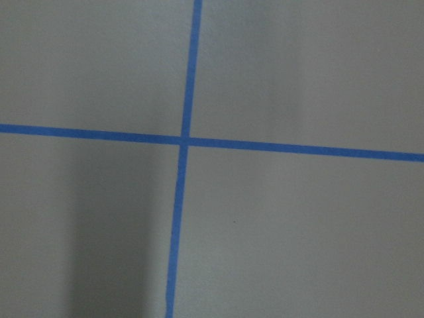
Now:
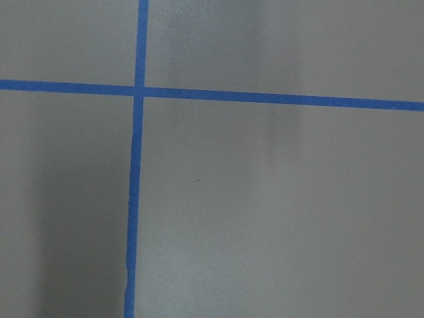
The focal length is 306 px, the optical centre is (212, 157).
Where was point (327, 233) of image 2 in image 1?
[350, 275]
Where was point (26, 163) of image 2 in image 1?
[82, 202]
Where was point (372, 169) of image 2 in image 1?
[393, 217]
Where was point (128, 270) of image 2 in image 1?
[167, 301]
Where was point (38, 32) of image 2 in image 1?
[98, 87]
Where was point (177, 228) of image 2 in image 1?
[213, 265]
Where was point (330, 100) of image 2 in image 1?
[356, 153]
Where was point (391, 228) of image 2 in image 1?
[409, 272]
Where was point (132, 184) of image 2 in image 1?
[174, 223]
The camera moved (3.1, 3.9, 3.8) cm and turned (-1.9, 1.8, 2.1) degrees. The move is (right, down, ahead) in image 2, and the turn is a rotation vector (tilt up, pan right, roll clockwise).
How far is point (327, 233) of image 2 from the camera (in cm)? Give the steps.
Same point in image 1: (350, 275)
Lens distortion: small
Corrected for the turn = (350, 275) rotated by (1.9, -1.8, -2.1) degrees = (341, 257)
Parallax in y = 257 - 233 = 24 px
Pixels from centre = 257 - 157 = 100 px
Depth = (focal length * move down - pixels from centre * move ahead) / parallax = (306 * 3.9 - 100 * 3.8) / 24 = (1193.4 - 380) / 24 = 813.4 / 24 = 33.9 cm
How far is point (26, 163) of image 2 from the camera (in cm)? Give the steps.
Same point in image 1: (82, 202)
Lens distortion: small
Corrected for the turn = (82, 202) rotated by (1.9, -1.8, -2.1) degrees = (73, 197)
Parallax in x = 73 - 26 = 47 px
Pixels from centre = 73 - 212 = -139 px
Depth = (focal length * move right - pixels from centre * move ahead) / parallax = (306 * 3.1 - (-139) * 3.8) / 47 = (948.6 - (-528.2)) / 47 = 1476.8 / 47 = 31.4 cm
